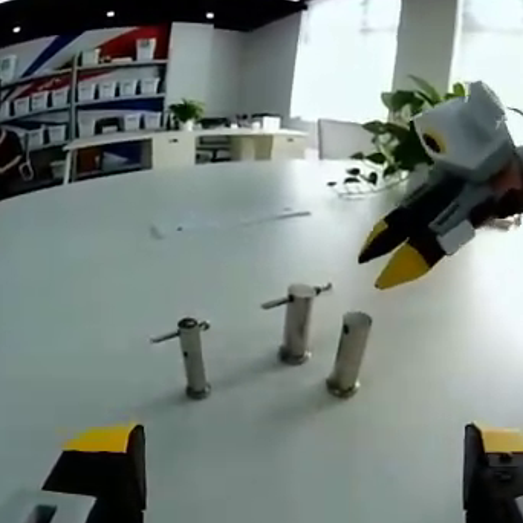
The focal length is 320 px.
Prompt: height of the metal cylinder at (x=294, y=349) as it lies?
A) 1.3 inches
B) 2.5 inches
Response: B)

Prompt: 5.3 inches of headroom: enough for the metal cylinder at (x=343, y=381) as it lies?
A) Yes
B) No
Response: A)

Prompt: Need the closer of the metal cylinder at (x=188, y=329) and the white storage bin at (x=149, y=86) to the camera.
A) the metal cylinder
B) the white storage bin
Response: A)

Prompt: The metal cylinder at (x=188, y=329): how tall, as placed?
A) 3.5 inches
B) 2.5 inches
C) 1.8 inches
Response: B)

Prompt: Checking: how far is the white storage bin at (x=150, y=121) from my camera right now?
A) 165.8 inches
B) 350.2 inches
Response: A)

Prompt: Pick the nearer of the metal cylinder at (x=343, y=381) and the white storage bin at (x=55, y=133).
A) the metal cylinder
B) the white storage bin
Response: A)

